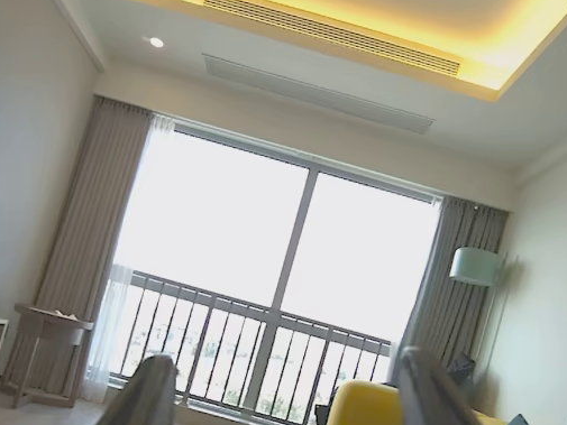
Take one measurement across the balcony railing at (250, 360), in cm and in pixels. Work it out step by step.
Real span ≈ 73.5 cm
Opposite edges: (236, 412), (265, 306)
Span in pixels = √((265 − 236)² + (412 − 306)²) = 110 px
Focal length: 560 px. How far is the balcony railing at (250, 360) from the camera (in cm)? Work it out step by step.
Depth = focal length × real span / span in pixels = 560 × 73.5 / 110 = 374.2 cm
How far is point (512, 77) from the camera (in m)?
2.877
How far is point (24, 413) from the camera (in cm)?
292.6
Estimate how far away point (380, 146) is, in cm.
378.8
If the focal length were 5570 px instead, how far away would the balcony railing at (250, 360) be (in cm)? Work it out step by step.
Depth = focal length × real span / span in pixels = 5570 × 73.5 / 110 = 3721.8 cm
